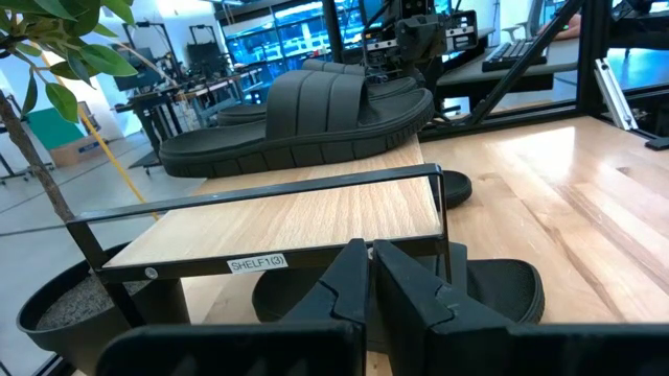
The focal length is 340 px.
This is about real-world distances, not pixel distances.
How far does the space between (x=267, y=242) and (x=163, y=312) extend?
0.167 m

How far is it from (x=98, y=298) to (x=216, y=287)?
0.141 meters

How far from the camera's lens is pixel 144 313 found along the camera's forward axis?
26.7 centimetres

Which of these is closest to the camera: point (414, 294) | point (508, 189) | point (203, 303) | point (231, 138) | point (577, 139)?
point (414, 294)

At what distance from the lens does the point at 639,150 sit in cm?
50.1

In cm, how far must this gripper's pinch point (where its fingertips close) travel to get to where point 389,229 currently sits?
6.3

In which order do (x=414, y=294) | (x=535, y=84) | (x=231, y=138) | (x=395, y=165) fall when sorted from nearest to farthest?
(x=414, y=294) → (x=395, y=165) → (x=231, y=138) → (x=535, y=84)

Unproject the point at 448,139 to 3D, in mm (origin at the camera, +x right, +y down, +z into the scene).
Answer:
(241, -112, 728)

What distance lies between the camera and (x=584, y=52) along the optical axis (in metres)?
0.632

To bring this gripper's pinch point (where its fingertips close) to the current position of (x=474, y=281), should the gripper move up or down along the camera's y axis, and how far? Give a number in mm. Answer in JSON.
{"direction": "down", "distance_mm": 60}

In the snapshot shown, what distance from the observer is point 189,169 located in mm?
309

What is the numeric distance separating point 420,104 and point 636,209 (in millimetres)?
296

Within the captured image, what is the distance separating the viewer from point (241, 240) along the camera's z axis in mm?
196

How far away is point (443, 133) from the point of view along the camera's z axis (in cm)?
74.4

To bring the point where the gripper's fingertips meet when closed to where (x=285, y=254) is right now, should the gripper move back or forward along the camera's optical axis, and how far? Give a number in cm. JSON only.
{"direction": "forward", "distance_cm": 6.4}

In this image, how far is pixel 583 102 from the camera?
0.665 meters

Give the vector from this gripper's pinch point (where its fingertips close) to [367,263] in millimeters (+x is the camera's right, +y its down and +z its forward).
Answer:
(-2, 0, -22)

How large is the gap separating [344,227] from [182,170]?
0.200 m

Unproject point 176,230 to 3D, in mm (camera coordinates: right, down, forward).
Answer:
(-106, 26, 223)

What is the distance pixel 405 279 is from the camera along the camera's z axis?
7.7 centimetres

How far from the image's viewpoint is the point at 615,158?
1.631 feet

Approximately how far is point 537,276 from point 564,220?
0.150 m

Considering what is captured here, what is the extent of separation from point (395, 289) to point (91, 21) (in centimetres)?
24.8

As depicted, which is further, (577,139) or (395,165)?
(577,139)

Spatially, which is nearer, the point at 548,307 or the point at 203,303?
the point at 548,307

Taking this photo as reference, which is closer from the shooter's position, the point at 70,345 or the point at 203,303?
the point at 70,345

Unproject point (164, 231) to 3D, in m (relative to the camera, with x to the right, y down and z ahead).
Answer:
(-0.115, 0.027, 0.225)
